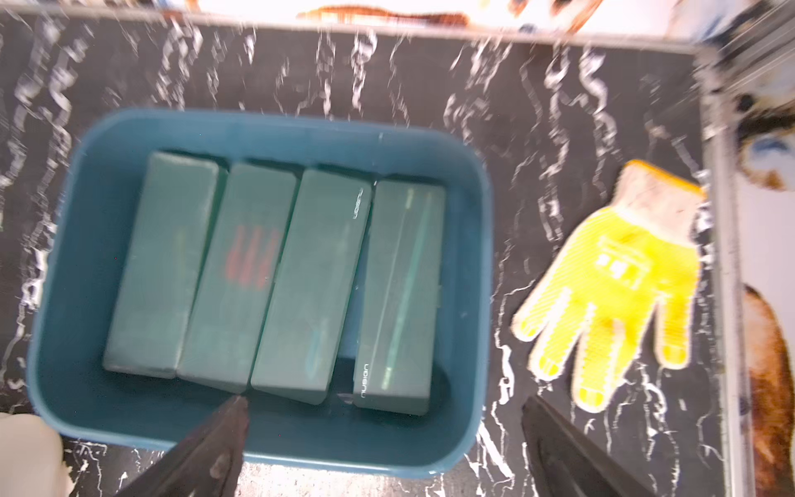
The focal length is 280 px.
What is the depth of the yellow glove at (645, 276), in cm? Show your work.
Real size ≈ 22.3 cm
Edge pixels: (573, 379), (703, 194)
Size in the image = √((703 − 573)² + (379 − 194)²) = 226 px
Depth = focal length × real size ÷ size in the image = 280 × 22.3 ÷ 226 = 27.6 cm
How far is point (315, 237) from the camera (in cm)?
25.8
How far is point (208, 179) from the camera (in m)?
0.266
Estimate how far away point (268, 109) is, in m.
0.316
